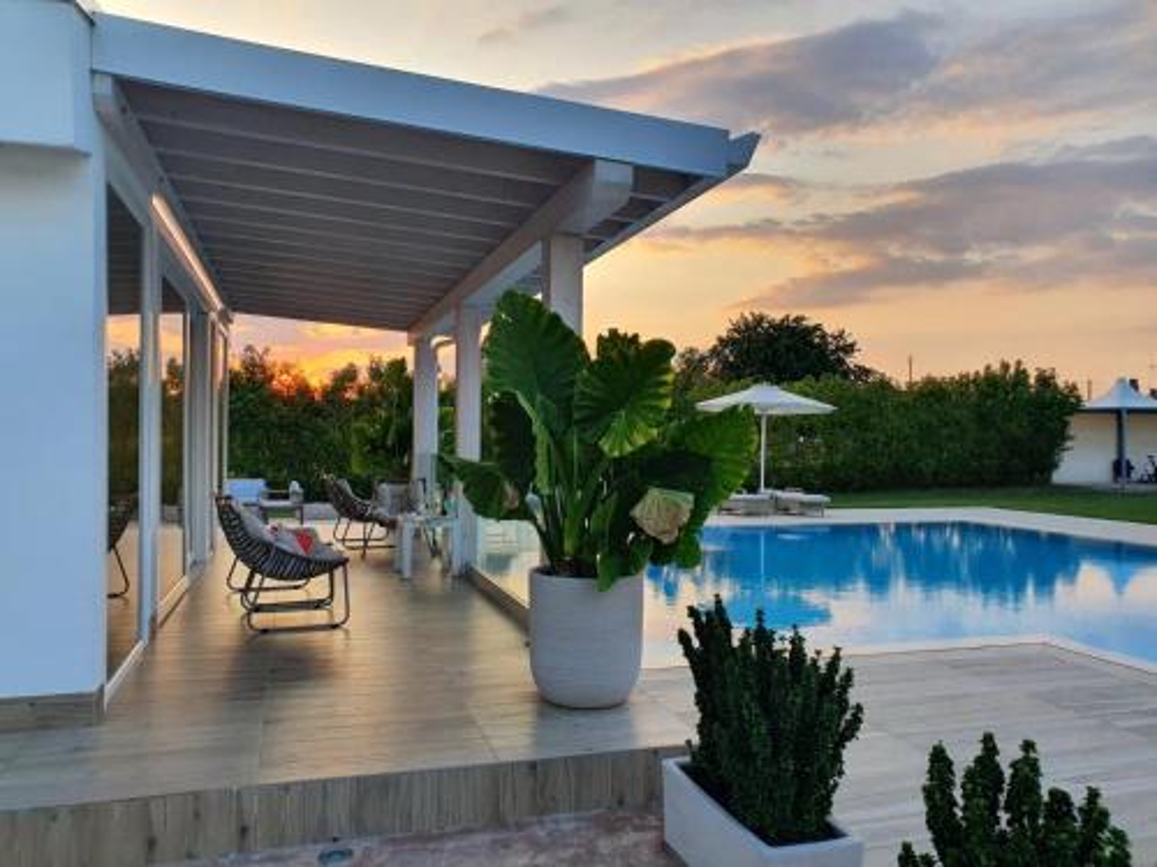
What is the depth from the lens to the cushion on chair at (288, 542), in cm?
744.7
